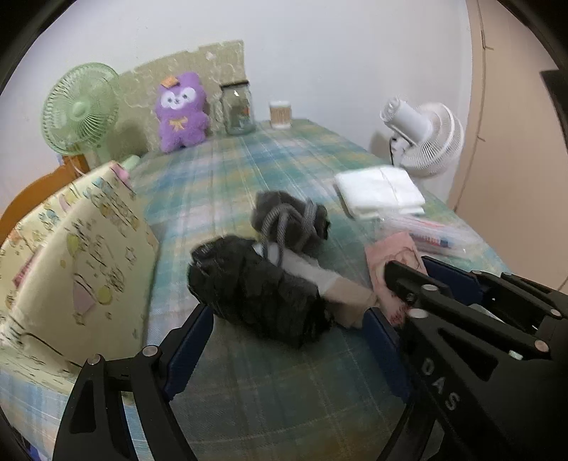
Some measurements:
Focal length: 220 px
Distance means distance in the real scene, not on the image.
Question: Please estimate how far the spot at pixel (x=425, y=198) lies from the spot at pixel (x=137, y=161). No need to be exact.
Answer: About 65 cm apart.

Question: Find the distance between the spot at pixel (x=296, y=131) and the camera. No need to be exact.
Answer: About 47 cm.

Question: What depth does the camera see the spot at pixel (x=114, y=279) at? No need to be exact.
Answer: It's 11 cm away.

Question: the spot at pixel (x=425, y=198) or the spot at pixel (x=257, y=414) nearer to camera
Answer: The nearer one is the spot at pixel (x=257, y=414).

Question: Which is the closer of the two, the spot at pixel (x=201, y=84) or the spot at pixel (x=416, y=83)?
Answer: The spot at pixel (x=201, y=84) is closer to the camera.

